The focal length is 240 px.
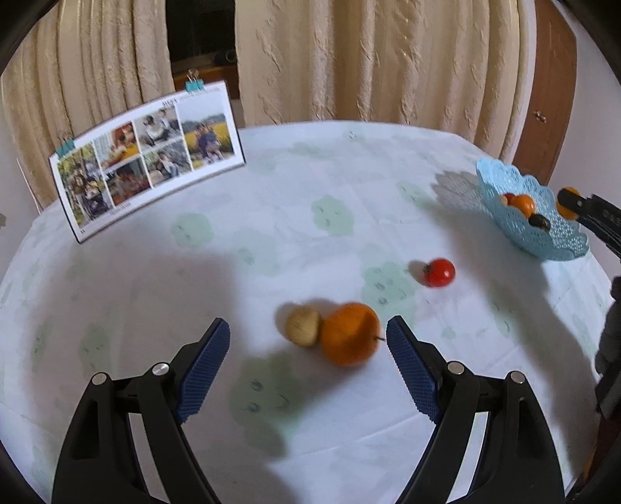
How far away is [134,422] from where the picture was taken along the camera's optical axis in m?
0.103

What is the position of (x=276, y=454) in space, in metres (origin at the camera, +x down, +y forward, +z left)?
(0.116, 0.103, 0.018)

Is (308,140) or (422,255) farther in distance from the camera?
(308,140)

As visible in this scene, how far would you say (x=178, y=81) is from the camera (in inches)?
18.46

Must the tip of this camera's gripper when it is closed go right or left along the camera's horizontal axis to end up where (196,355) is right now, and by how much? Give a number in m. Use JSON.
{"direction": "left", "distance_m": 0.043}

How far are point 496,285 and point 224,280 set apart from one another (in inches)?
10.24

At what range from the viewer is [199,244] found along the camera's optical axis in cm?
22.5

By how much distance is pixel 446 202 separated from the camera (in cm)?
27.8

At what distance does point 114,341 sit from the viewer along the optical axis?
14.4 cm

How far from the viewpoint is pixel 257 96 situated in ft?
1.791

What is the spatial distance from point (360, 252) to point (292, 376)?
0.411 ft

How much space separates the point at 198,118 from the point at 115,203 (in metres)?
0.172

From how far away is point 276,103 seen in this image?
577mm

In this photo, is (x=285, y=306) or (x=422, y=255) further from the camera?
(x=422, y=255)

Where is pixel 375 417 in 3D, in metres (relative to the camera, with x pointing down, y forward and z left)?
(0.100, 0.119, -0.042)

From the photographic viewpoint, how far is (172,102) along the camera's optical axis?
24.4 cm

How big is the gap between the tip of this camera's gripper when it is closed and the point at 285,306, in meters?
0.050

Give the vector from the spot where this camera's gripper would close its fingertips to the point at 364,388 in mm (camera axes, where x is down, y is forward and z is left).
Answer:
(50, 2, -36)

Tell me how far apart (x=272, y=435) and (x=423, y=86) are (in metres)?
0.993

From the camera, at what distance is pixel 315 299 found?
182 millimetres

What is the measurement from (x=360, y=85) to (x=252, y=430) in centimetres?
73.1

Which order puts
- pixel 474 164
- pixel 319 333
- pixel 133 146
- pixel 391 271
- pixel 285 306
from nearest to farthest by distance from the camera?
pixel 319 333 → pixel 285 306 → pixel 391 271 → pixel 133 146 → pixel 474 164

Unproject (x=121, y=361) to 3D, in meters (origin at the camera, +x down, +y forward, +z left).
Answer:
(0.084, 0.134, 0.149)

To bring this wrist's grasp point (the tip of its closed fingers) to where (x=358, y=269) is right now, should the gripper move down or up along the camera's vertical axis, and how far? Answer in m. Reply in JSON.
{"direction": "up", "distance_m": 0.023}

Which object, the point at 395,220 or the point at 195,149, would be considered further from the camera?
the point at 195,149

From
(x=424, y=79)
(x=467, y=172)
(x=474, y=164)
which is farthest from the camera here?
(x=424, y=79)

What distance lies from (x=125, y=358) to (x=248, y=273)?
0.432ft
